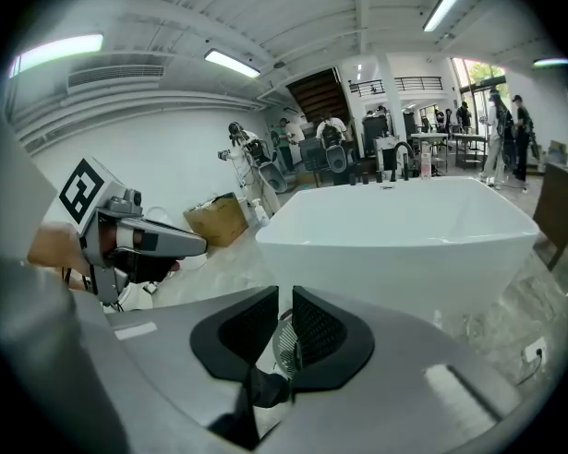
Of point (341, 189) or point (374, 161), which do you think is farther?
point (374, 161)

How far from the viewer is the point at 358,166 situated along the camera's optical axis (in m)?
2.718

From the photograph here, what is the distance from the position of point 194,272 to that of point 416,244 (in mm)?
2106

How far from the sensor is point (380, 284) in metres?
0.504

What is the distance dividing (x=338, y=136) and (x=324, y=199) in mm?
1665

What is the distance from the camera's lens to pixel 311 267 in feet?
2.059

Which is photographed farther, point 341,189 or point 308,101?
point 308,101

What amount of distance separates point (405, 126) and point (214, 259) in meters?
4.358

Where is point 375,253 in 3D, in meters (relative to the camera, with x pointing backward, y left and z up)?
(-0.439, -0.322, -0.096)

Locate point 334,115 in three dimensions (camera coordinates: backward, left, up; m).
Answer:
(-3.303, -1.500, 3.296)

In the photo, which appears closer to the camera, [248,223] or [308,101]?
[248,223]

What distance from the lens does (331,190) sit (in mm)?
1032

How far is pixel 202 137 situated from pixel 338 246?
121.84 inches

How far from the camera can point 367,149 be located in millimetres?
2649

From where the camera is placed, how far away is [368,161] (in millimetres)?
2630

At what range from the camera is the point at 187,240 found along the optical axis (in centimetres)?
14.5

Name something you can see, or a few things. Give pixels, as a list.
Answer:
- basket (285,350)

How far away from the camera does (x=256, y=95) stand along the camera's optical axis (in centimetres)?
274.2
